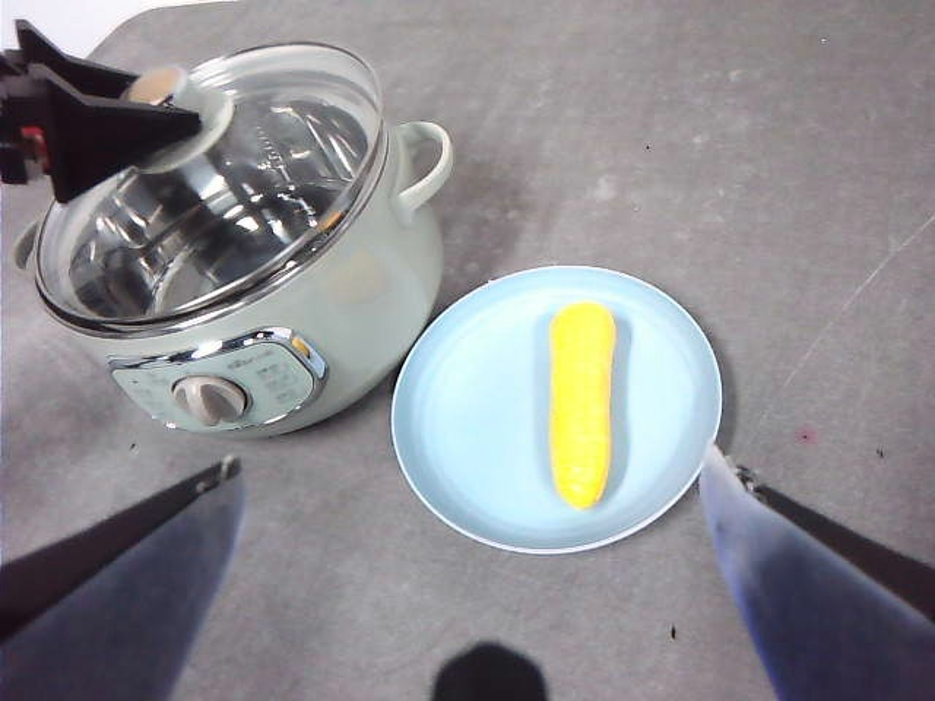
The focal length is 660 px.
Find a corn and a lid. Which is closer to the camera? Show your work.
Corn: at (582, 332), depth ≈ 40.5 cm
Lid: at (235, 205), depth ≈ 50.8 cm
Compare the depths: 40.5 < 50.8
Closer to the camera: corn
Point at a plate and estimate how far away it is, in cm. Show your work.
Position in the image: (472, 387)
Opposite edges: (393, 409), (719, 409)
Apparent size = 719 − 393 = 326 px
Actual size ≈ 19.7 cm
Depth = focal length × actual size ÷ apparent size = 660 × 19.7 ÷ 326 = 39.9 cm
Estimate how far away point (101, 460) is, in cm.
48.3
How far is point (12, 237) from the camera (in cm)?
69.0
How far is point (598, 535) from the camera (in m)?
0.357
